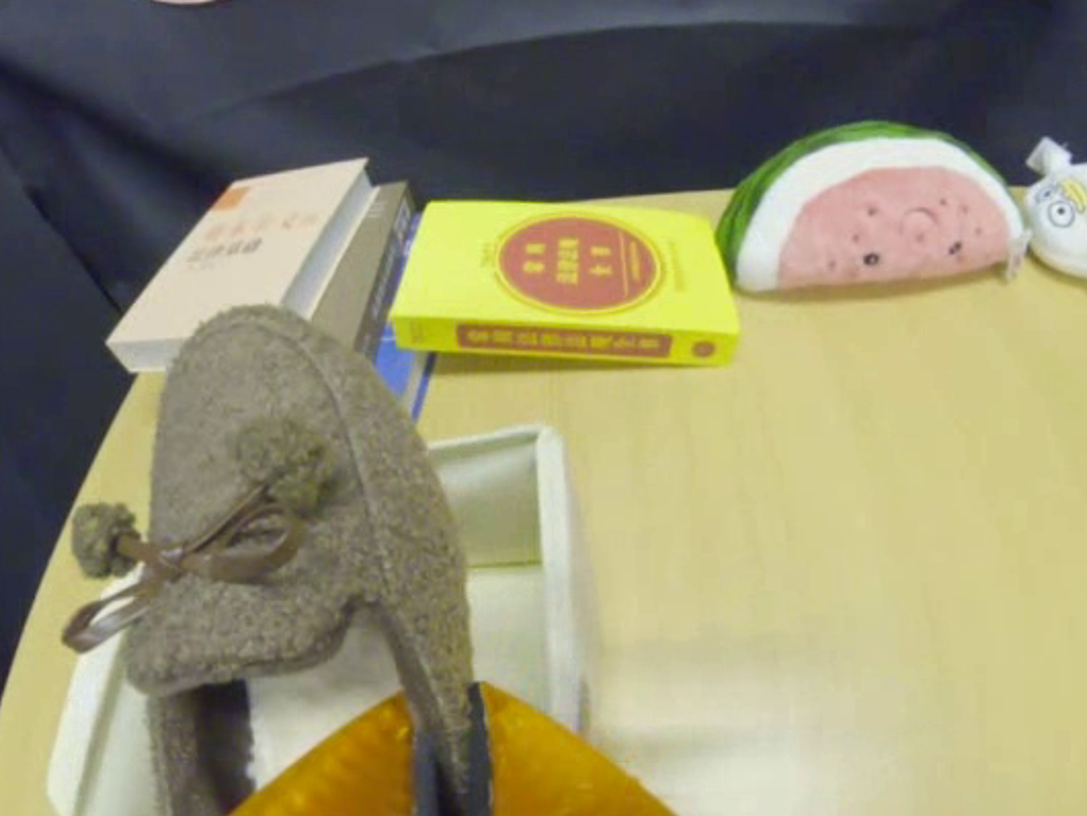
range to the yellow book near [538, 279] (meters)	0.506
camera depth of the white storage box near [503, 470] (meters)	0.284
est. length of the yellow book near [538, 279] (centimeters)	26.1
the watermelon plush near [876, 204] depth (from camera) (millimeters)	448
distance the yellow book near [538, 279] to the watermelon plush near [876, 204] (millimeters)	295
